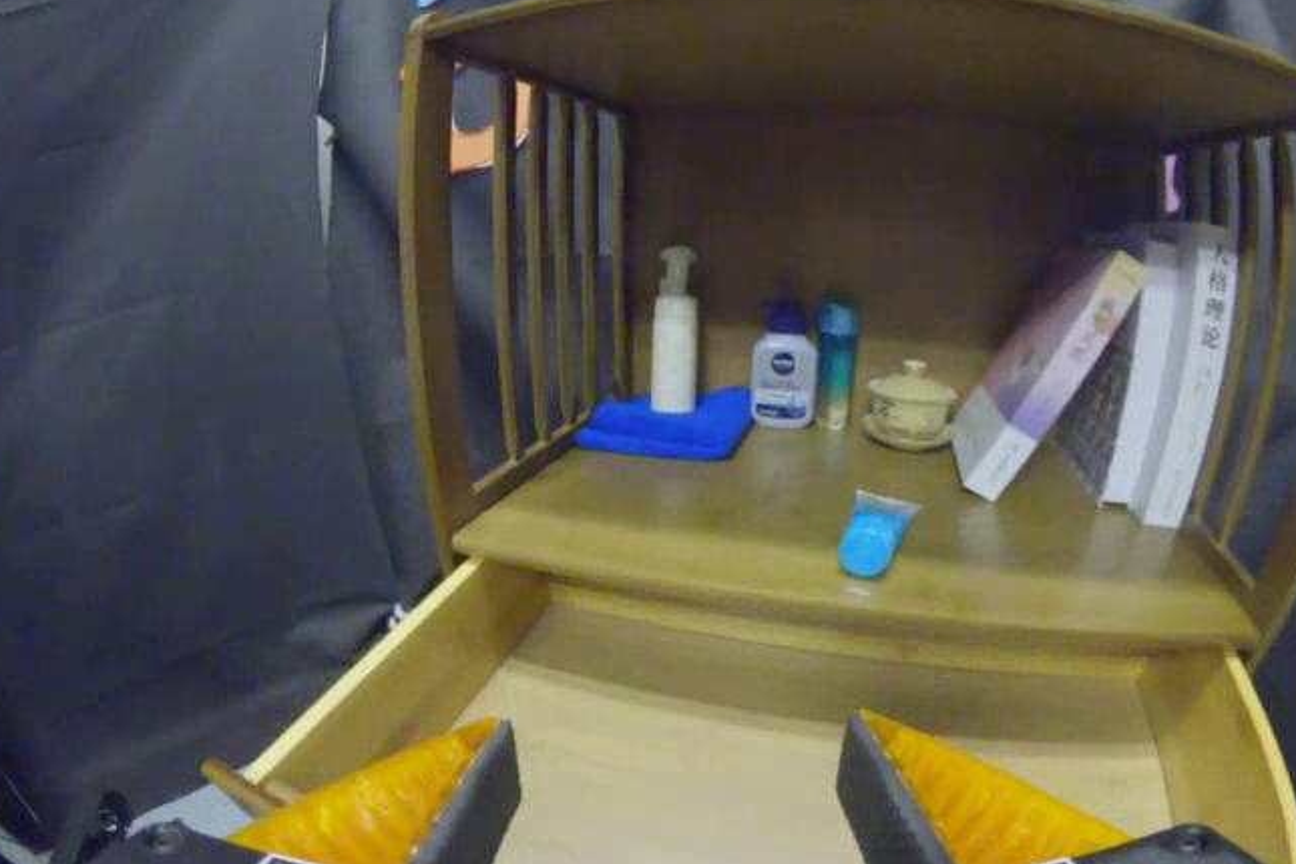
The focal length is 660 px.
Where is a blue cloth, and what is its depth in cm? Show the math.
Position in the image: (700, 433)
Endpoints: (577, 440), (747, 421)
Size in pixels = √((747 − 577)² + (440 − 421)²) = 171 px
Actual size ≈ 15.7 cm
Distance = focal length × actual size / size in pixels = 660 × 15.7 / 171 = 60.6 cm
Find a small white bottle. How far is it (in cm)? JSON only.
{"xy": [672, 318], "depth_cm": 61.4}
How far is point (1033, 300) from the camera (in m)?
0.549
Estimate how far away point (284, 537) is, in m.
1.011
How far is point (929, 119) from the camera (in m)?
0.493
